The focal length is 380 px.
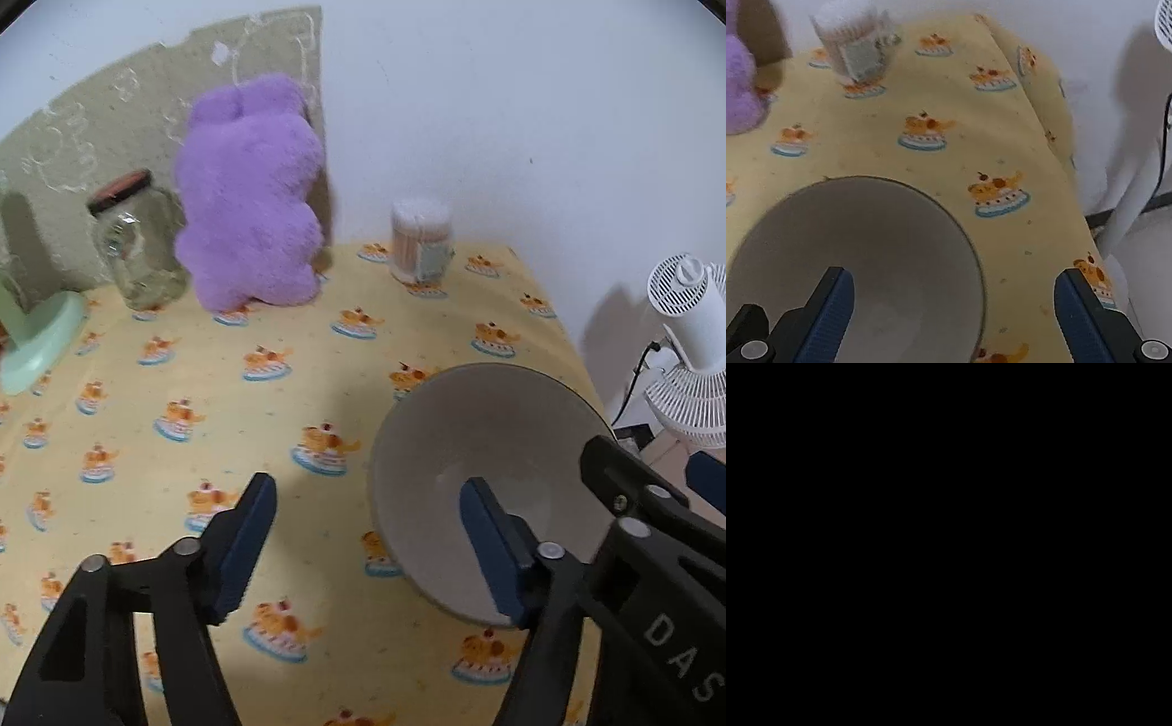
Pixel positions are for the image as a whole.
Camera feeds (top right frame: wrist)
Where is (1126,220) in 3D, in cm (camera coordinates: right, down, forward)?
(28.5, 6.3, 55.7)

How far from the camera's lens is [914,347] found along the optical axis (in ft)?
0.48

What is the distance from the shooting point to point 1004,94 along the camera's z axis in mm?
302

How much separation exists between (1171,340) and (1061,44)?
809mm

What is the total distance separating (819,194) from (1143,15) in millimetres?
475

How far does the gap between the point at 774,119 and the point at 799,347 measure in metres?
0.29

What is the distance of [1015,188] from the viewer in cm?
25.1

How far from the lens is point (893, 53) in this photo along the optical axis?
0.34m

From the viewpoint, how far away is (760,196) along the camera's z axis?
0.27 meters

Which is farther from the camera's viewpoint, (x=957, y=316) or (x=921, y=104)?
(x=921, y=104)

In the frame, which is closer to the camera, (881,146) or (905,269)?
(905,269)

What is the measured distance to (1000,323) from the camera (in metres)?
0.20

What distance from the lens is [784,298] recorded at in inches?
5.95

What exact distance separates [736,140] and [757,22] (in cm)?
13.7

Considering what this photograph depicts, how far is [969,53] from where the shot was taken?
338 mm

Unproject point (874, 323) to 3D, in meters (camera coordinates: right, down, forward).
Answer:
(-0.034, 0.064, 0.158)

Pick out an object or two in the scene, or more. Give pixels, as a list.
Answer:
- bowl (859, 310)
